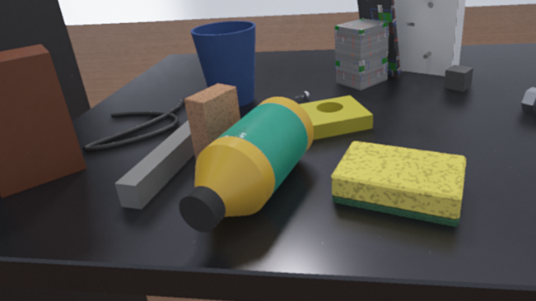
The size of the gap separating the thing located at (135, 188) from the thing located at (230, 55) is 4.4 cm.
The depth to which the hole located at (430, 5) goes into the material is 1.0 cm.
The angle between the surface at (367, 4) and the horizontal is 79 degrees.
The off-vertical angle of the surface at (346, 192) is 0 degrees.
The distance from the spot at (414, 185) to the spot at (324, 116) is 16.4 cm.
